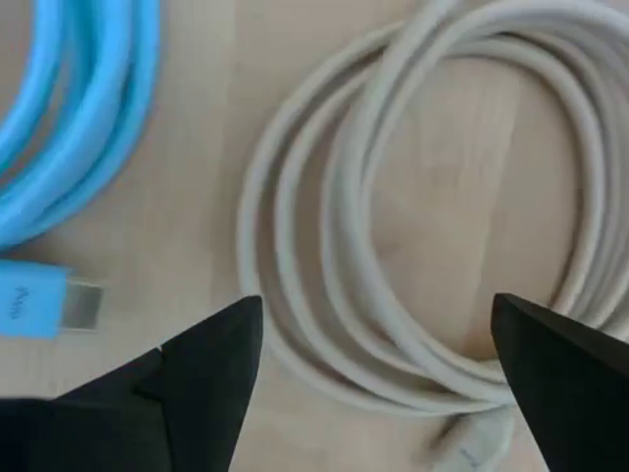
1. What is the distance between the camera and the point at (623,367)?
0.063 meters.
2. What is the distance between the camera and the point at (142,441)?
0.054 meters.
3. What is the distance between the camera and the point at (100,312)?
0.134 meters.
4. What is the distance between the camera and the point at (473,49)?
0.131 meters.
